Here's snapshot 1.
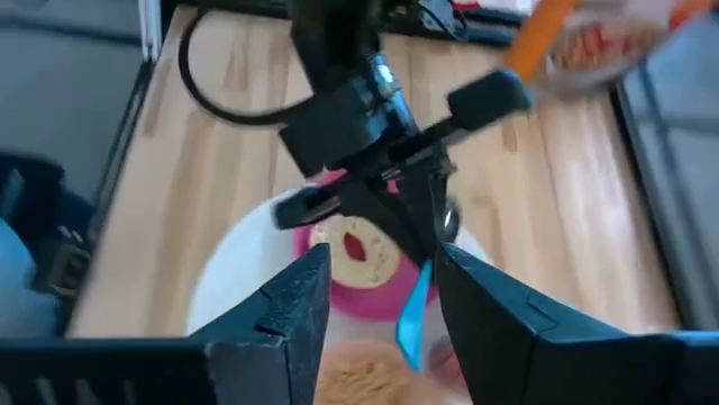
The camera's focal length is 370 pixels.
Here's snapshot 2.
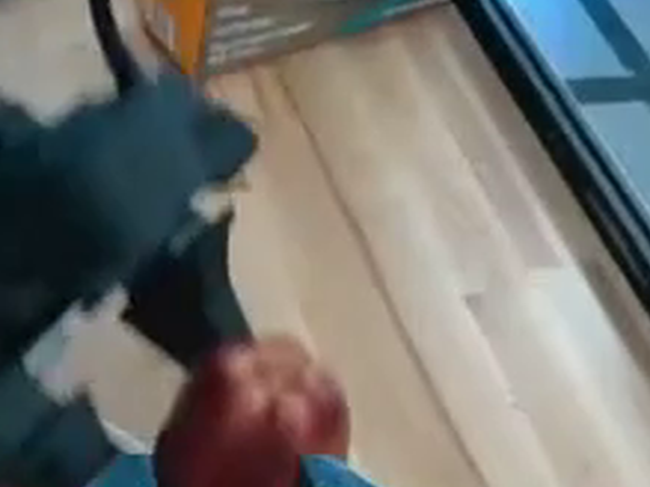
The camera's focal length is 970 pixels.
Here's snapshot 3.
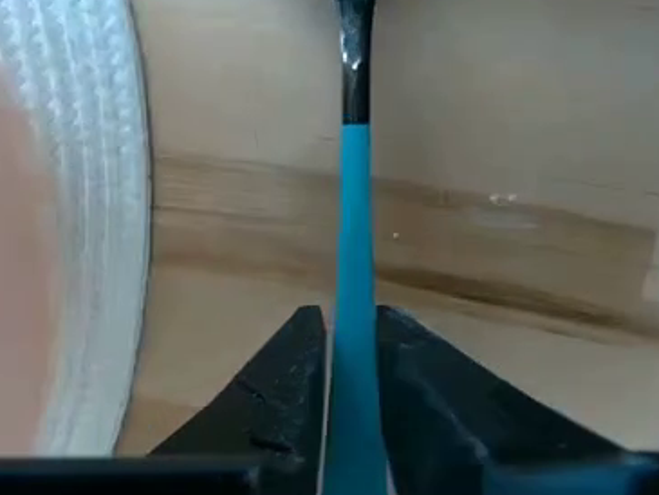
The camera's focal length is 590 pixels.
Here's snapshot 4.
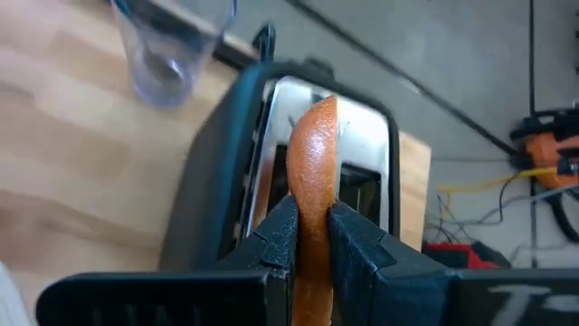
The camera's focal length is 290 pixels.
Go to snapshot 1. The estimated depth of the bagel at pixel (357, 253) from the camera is 432 millimetres.
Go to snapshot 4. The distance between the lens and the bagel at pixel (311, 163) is 100 millimetres.
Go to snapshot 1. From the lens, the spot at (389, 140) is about 223 millimetres away.
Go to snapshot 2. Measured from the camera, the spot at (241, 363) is 288 millimetres away.
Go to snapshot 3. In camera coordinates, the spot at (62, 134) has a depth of 123 millimetres.
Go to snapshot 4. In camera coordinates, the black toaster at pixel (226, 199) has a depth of 158 millimetres.
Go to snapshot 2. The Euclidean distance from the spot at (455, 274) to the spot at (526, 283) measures 39 millimetres.
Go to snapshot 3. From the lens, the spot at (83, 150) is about 123 millimetres away.
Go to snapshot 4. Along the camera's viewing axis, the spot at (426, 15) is 2001 millimetres out.
